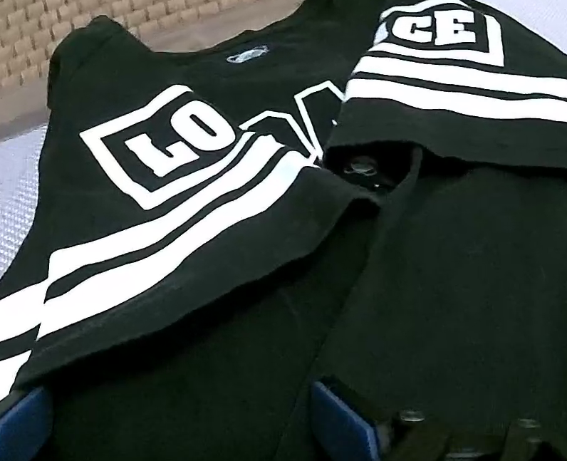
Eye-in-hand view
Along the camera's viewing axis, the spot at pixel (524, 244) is 168 mm out.
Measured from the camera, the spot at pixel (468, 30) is 268 mm away.
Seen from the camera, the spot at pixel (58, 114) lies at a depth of 260 mm.
